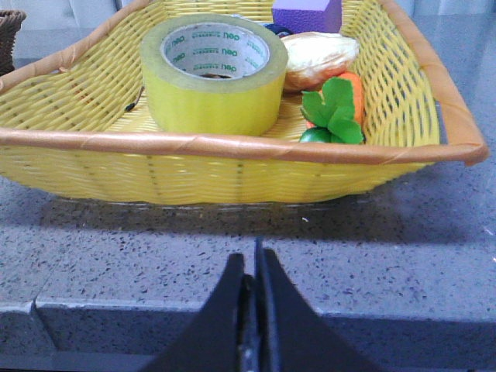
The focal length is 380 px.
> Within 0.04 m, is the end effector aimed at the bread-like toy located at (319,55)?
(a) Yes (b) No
b
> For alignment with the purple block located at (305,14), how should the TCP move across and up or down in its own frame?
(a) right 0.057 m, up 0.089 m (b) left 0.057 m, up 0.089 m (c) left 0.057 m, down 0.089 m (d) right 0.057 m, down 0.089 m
a
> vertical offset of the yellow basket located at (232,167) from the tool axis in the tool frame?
Up 0.006 m.
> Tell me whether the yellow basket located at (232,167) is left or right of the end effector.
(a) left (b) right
a
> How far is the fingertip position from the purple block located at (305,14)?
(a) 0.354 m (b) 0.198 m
a
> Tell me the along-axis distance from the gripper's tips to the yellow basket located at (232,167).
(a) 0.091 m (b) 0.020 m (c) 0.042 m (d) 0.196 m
a
